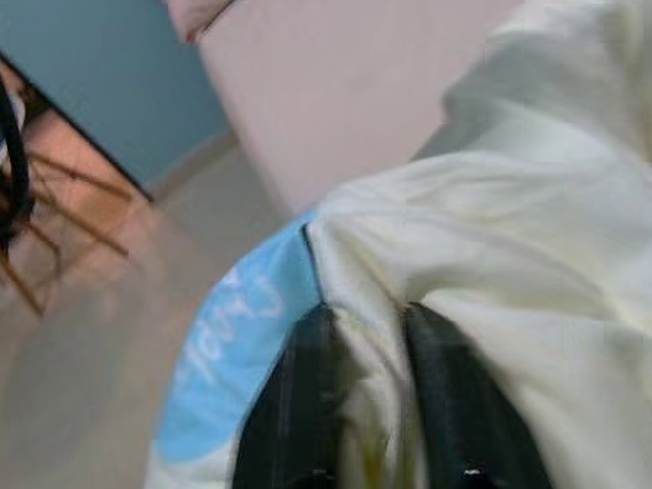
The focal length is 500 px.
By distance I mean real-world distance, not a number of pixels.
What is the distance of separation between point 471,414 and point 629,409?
3.6 centimetres

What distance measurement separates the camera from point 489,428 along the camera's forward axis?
7.4 cm

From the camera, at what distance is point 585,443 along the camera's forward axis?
0.085 m

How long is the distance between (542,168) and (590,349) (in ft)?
0.172

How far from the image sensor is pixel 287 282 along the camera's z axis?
120 mm

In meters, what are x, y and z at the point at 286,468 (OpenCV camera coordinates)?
(-0.005, 0.031, 0.069)

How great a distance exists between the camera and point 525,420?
0.077m

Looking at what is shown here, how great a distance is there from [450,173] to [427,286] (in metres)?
0.035

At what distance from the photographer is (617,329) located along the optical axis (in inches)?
3.97

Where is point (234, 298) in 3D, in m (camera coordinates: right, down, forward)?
(-0.023, 0.014, 0.127)

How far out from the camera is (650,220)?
0.382 ft

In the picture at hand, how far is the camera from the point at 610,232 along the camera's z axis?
0.119 m

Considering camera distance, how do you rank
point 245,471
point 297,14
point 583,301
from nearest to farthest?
1. point 245,471
2. point 583,301
3. point 297,14

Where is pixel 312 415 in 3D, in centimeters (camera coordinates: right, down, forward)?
(-0.2, 2.6, 7.6)

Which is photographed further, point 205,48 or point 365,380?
point 205,48

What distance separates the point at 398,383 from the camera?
3.54 inches

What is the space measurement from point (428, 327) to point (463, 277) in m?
0.021

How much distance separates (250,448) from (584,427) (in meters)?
0.058

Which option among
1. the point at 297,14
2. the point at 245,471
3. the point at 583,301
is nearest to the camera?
the point at 245,471

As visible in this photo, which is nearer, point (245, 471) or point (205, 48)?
point (245, 471)

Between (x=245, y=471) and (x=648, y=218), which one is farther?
(x=648, y=218)

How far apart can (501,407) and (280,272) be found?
61 mm

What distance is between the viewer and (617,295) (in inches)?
4.47
